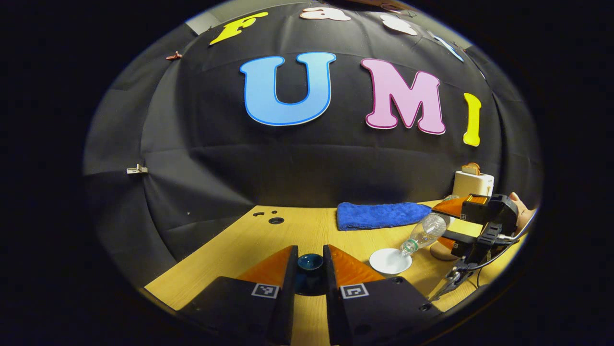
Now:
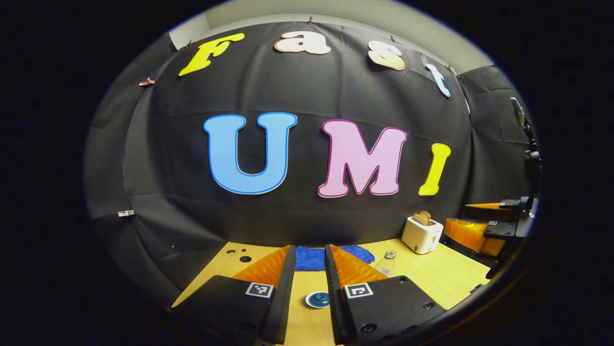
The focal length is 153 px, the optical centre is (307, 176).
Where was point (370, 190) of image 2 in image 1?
[418, 125]
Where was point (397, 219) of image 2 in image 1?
[446, 172]
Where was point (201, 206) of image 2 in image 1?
[228, 153]
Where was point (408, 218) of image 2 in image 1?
[457, 171]
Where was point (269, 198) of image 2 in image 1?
[312, 130]
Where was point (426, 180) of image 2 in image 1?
[467, 127]
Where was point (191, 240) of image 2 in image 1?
[211, 201]
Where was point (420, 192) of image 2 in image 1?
[464, 140]
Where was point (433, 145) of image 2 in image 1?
[465, 93]
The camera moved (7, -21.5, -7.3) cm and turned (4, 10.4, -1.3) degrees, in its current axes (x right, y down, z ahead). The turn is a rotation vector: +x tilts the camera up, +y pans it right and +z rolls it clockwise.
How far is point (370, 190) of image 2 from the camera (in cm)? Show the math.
Match in image 1: (418, 125)
Lens distortion: too large to triangulate
Depth by eye ≈ 55.4 cm
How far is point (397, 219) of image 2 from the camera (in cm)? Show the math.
Match in image 1: (446, 172)
Lens distortion: too large to triangulate
Depth by eye ≈ 61.5 cm
